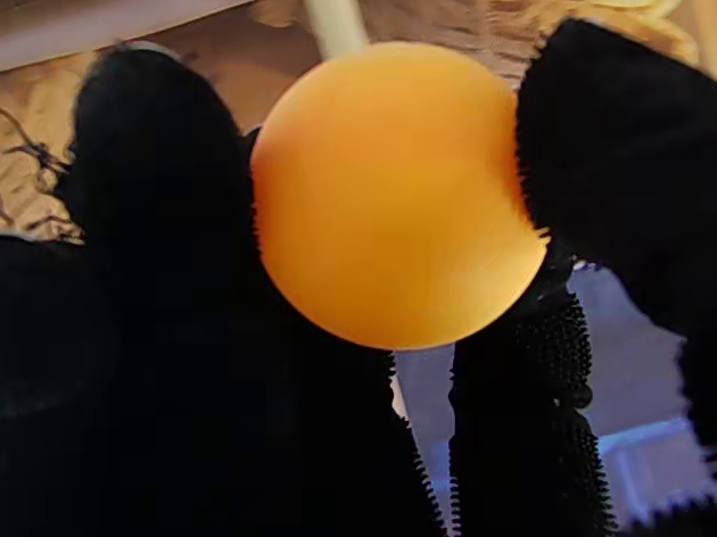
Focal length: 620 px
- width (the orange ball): 0.039 m
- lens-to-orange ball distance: 0.089 m
